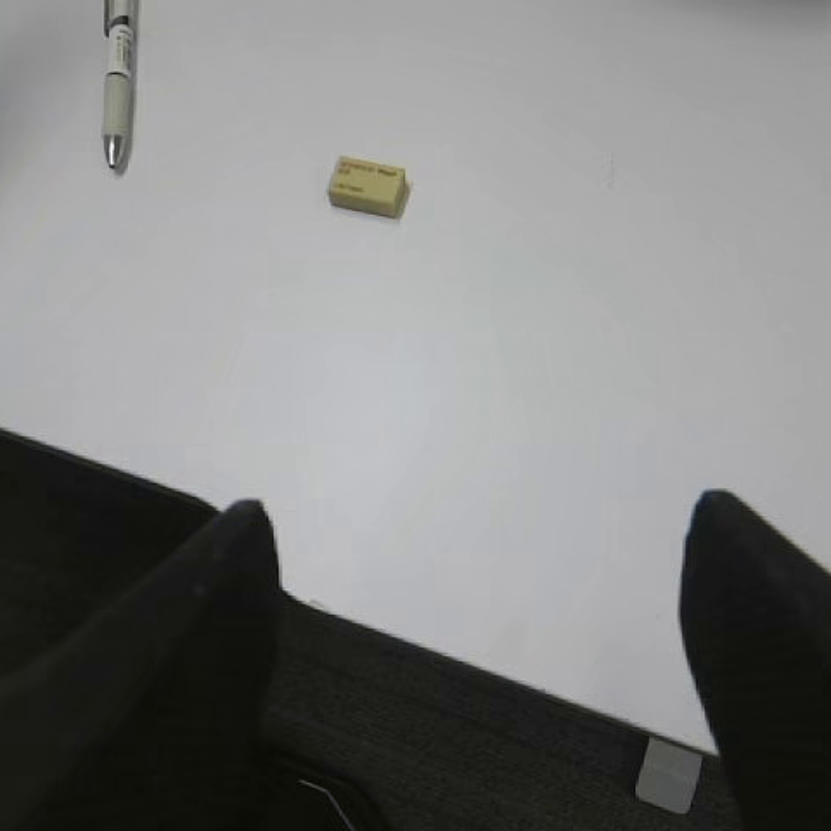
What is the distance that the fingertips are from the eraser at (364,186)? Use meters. Roughly 0.29 m
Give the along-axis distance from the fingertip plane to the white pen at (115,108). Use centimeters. Roughly 33 cm
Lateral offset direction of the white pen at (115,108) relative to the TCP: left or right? Left
